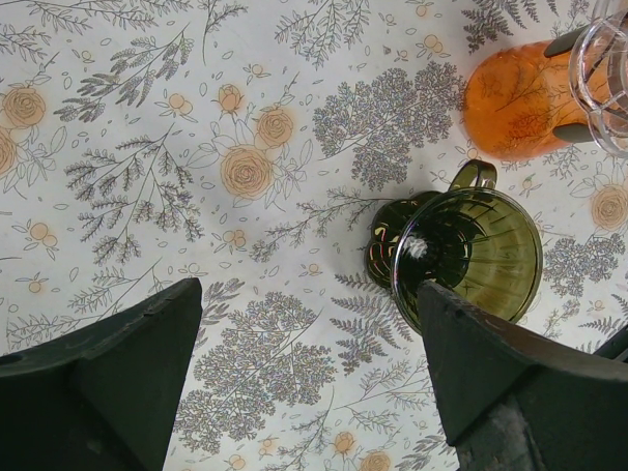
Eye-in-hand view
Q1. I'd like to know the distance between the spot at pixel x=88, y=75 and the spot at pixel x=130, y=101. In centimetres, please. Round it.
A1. 3

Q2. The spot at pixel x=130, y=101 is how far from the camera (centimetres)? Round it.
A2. 29

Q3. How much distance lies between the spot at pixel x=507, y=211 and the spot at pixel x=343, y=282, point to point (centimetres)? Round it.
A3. 14

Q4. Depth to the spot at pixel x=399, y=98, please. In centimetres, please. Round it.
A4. 32

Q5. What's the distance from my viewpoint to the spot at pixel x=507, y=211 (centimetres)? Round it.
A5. 27

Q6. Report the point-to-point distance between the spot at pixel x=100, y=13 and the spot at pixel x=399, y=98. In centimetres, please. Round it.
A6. 23

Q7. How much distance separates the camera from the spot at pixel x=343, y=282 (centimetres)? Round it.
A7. 33

